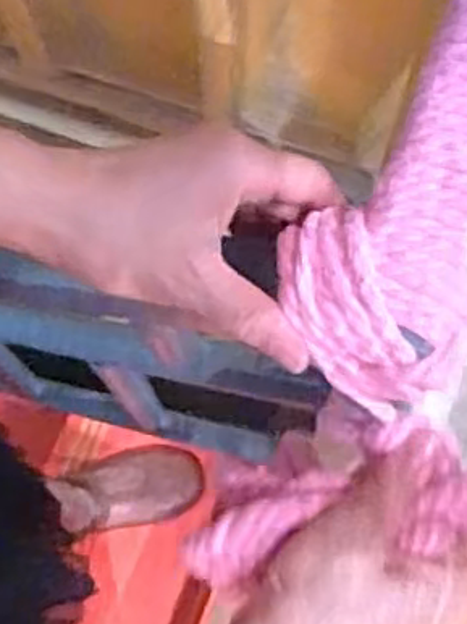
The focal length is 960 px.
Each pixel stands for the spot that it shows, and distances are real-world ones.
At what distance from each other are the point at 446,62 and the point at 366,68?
0.481 m

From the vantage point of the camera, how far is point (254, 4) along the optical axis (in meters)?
0.853

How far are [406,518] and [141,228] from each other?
15.9 cm

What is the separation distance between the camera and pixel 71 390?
1.160 metres

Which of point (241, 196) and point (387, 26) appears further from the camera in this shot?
point (387, 26)

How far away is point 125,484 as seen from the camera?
1.284 meters

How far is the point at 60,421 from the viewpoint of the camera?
1.313 m

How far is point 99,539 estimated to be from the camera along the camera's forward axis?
1232mm

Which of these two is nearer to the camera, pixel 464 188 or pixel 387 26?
pixel 464 188

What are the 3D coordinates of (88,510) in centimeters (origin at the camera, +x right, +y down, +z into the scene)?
(-17.9, 24.5, 120.9)

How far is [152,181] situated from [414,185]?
0.105m

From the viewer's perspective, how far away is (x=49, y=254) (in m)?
0.384

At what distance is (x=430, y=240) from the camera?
371 millimetres

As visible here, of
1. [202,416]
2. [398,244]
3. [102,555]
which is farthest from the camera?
[102,555]

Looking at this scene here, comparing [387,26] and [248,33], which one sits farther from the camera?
[248,33]

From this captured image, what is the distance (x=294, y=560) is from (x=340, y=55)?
592mm

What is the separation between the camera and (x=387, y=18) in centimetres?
79.8

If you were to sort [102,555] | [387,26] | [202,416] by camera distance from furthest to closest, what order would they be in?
1. [102,555]
2. [202,416]
3. [387,26]

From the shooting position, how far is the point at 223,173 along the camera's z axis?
1.274 ft

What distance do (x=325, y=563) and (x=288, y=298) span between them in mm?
105

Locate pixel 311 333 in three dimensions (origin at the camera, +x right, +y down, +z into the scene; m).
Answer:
(0.031, 0.009, 0.385)

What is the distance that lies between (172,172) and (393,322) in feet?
0.350

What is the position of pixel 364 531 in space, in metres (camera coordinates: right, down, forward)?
(0.051, 0.085, 0.370)
